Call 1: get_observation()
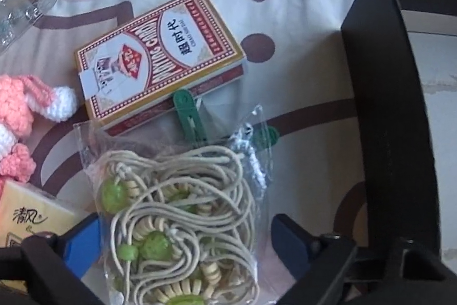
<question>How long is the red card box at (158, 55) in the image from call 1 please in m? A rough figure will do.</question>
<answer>0.09 meters</answer>
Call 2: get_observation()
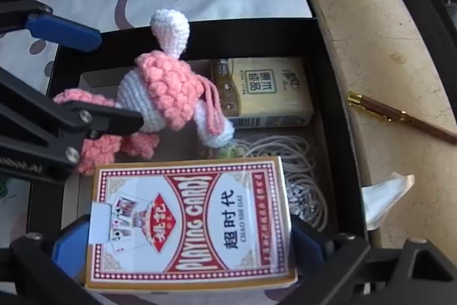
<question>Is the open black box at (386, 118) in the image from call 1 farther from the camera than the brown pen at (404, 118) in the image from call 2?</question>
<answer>no</answer>
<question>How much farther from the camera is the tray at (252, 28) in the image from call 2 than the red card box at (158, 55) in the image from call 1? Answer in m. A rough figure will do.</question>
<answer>0.05 meters</answer>
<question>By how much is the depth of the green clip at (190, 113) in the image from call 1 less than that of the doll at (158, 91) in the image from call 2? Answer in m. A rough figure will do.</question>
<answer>0.04 meters</answer>
